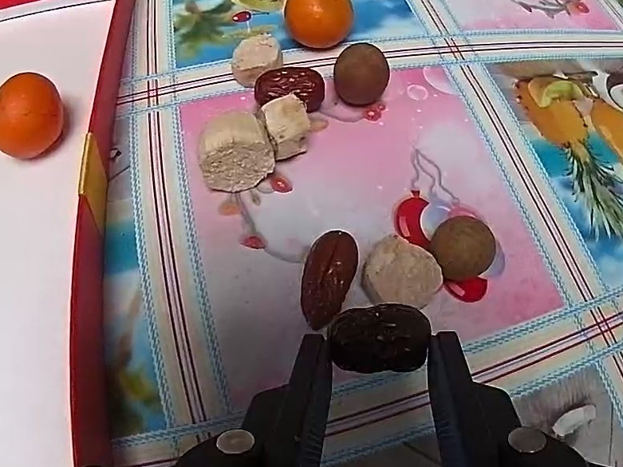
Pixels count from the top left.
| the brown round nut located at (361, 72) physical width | 2.3 centimetres. |
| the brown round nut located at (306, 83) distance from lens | 18.5 centimetres. |
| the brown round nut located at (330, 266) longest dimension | 3.1 centimetres. |
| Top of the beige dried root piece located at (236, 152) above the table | 2.4 centimetres. |
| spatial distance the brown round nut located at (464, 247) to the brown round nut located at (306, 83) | 8.8 centimetres. |
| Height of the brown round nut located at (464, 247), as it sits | 1.6 centimetres. |
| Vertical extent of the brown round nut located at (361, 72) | 2.0 centimetres. |
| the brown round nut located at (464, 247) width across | 2.1 centimetres. |
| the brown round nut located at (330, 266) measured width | 1.6 centimetres. |
